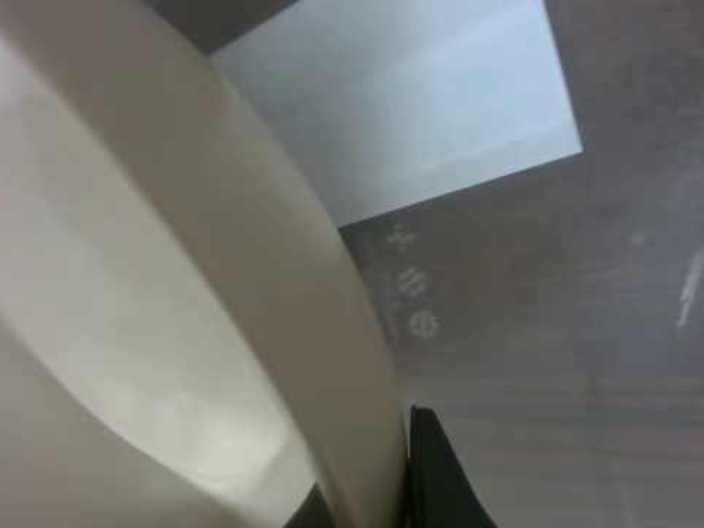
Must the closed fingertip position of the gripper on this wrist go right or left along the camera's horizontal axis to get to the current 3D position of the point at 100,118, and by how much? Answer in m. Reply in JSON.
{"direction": "left", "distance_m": 0.034}

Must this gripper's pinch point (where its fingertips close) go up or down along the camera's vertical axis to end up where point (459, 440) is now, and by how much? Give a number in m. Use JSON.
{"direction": "down", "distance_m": 0.031}

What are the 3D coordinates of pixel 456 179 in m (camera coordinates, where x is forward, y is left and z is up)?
(0.148, -0.033, 0.027)

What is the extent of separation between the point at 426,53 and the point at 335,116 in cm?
3.7

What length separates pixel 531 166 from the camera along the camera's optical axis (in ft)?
0.447

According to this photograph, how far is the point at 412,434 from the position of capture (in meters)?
0.080

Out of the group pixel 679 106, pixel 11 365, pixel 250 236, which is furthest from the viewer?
pixel 11 365

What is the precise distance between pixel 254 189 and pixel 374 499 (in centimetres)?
4.7

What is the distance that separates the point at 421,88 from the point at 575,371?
101 millimetres

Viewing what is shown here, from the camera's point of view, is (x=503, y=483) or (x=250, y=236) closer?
(x=250, y=236)

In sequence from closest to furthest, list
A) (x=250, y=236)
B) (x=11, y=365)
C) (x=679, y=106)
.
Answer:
(x=250, y=236)
(x=679, y=106)
(x=11, y=365)

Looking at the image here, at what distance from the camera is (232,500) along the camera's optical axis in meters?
0.147

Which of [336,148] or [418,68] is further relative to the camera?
[336,148]

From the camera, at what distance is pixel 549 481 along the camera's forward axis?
0.531ft

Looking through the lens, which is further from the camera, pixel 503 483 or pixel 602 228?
pixel 503 483

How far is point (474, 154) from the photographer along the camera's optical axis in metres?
0.143

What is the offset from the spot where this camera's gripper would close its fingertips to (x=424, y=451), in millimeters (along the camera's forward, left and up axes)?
(-21, -6, 5)

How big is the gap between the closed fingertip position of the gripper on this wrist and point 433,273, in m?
0.076

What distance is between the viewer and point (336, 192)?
169 millimetres

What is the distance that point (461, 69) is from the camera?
138mm

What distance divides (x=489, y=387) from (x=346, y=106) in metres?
0.107

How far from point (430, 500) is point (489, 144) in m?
0.108

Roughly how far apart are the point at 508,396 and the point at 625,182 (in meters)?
0.079

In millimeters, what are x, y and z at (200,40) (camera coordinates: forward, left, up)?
(177, 55, 82)

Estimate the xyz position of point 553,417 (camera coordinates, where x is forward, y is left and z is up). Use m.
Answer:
(0.155, -0.067, -0.051)

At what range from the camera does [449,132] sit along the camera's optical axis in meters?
0.145

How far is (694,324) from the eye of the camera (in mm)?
128
